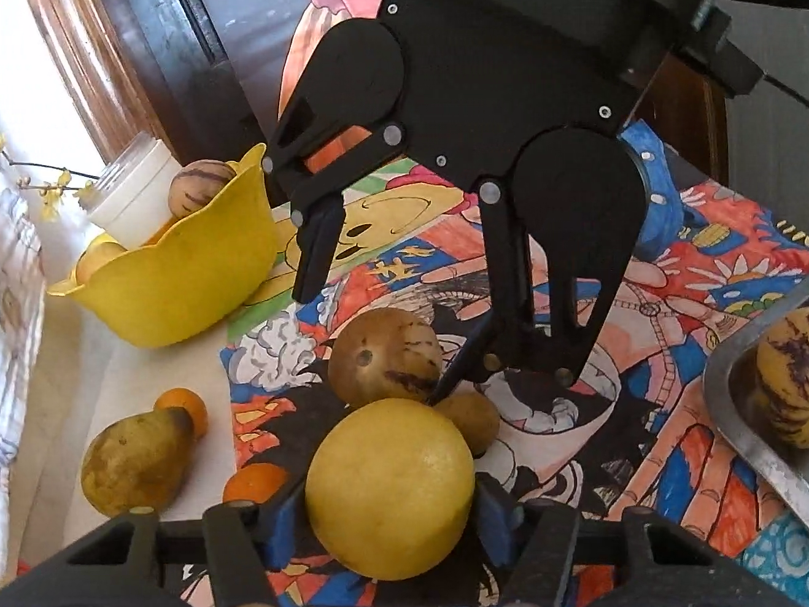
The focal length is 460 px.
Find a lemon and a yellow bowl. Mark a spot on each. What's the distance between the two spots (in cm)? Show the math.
Lemon: at (390, 490), depth ≈ 11.8 cm
Yellow bowl: at (188, 278), depth ≈ 29.4 cm
Gap in the image plane ≈ 17.1 cm
Depth gap = 29.4 - 11.8 = 17.6 cm
Distance = √(gap in the image plane² + depth gap²) = √(17.1² + 17.6²) = 24.5 cm
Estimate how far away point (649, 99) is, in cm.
68.9
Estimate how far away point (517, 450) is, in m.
0.175
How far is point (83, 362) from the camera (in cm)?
33.4
